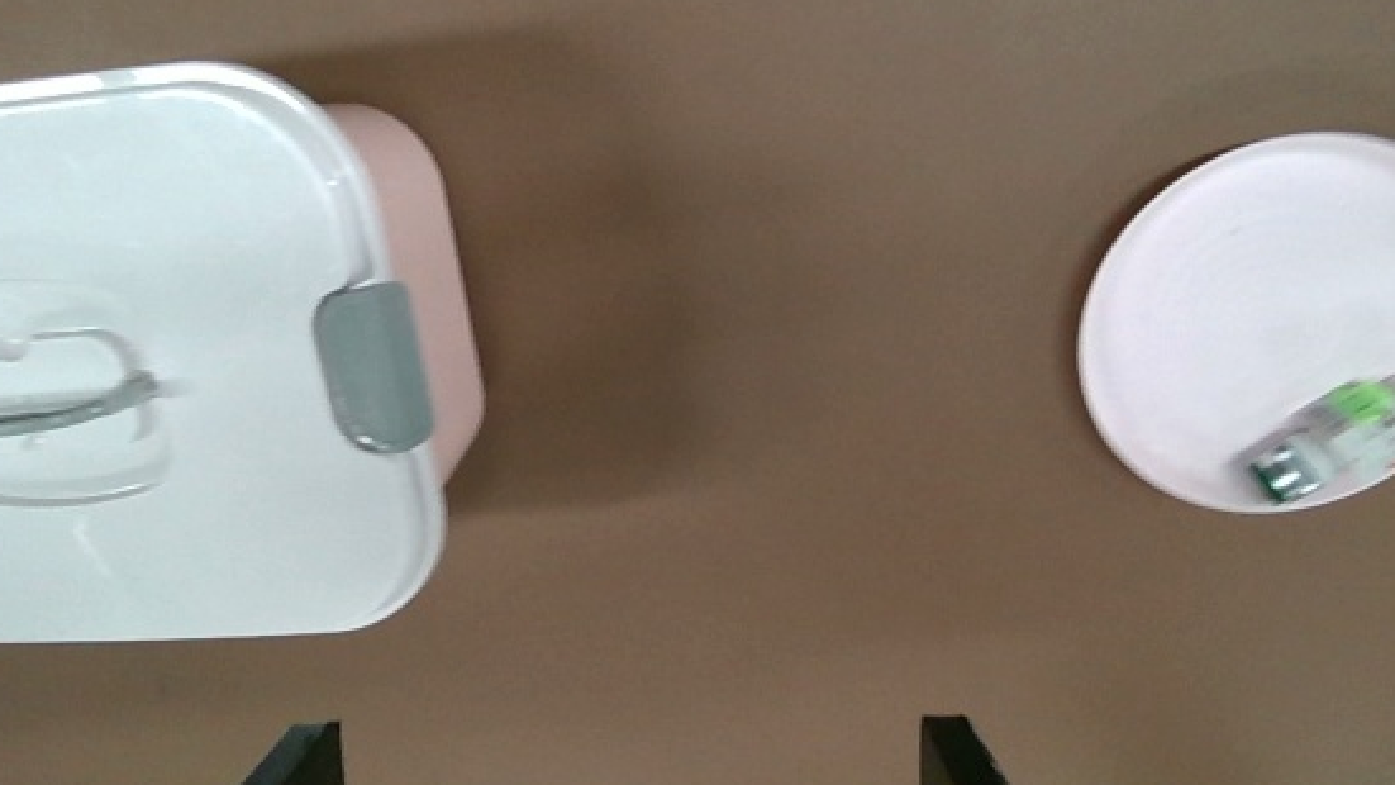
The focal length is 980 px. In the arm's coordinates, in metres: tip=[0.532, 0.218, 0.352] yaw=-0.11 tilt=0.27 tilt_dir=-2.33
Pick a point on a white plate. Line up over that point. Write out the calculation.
White plate: pixel (1312, 262)
Going straight down, the gripper lands at: (784, 270)
Offset right in the picture ≈ 0.249 m
Offset up in the picture ≈ 0.011 m
Picture right, in the arm's axes = (cos(yaw), sin(yaw)) = (cos(-0.11), sin(-0.11)) = (0.994, -0.110)
Picture up, in the arm's axes = (-sin(yaw), cos(yaw)) = (0.110, 0.994)
Move = offset right × picture right + offset up × picture up = 0.249 × (0.994, -0.110) + 0.011 × (0.110, 0.994) = (0.249, -0.016) m
New position = tip + move = (0.532, 0.218) + (0.249, -0.016) = (0.781, 0.202) m
Length of the move = √(0.249² + (-0.016)²) = 0.250 m
Lined up before the move (within 0.02 m)? 0.250 ≥ 0.02, so no
